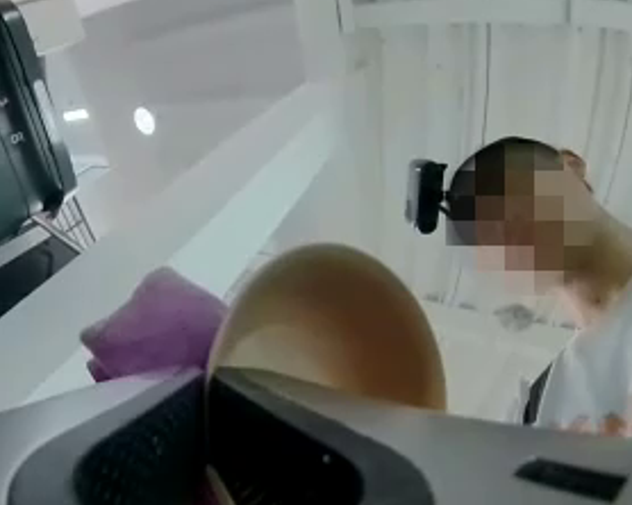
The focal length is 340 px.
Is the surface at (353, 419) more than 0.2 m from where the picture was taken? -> no
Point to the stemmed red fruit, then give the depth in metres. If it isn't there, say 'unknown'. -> unknown
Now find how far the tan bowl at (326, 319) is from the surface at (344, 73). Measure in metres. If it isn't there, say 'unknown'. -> As the crow flies, the surface at (344, 73) to the tan bowl at (326, 319) is 1.740 m.
